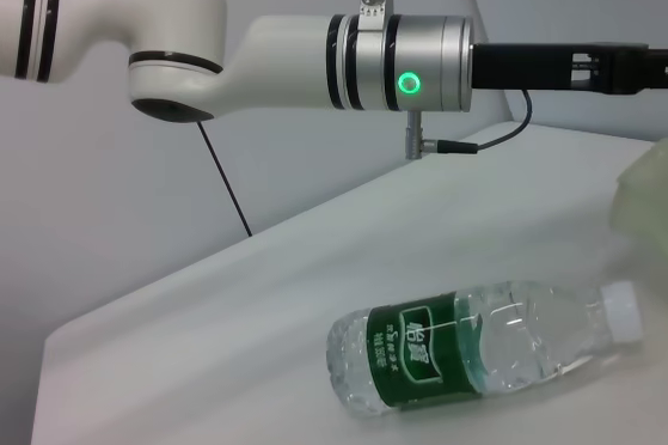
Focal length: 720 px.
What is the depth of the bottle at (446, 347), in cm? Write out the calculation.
Actual size: about 17.6 cm
Endpoints: (329, 368), (639, 314)
Apparent size = sqrt((639 - 329)^2 + (368 - 314)^2) = 315 px
Depth = focal length * actual size / apparent size = 720 * 17.6 / 315 = 40.2 cm
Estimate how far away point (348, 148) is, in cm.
88.1
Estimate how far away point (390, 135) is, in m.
0.895
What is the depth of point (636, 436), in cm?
35.3
